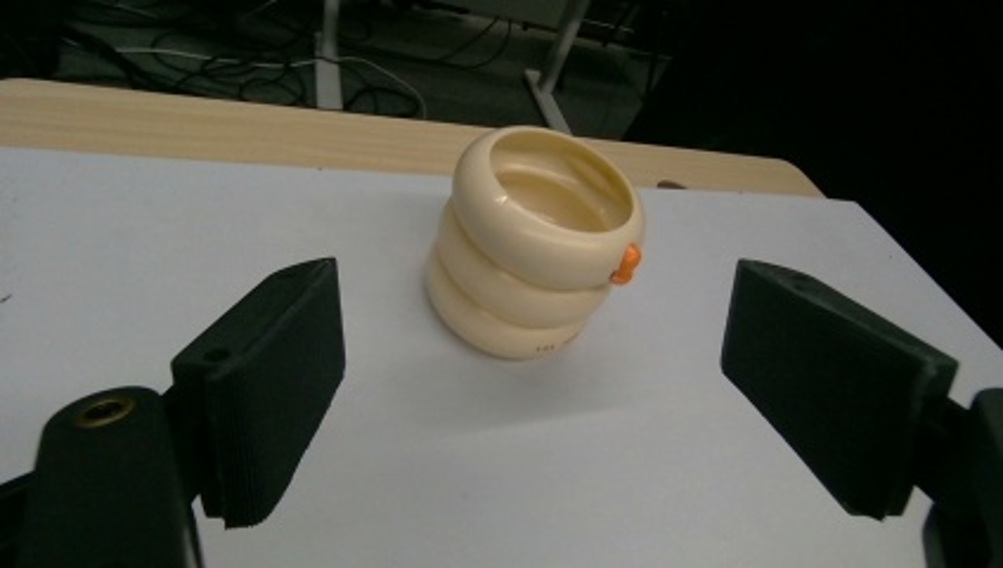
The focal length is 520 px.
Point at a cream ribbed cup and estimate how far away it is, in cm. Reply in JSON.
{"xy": [540, 223], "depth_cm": 22.9}
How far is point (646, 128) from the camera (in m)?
1.430
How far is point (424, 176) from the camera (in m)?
0.372
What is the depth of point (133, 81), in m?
1.274
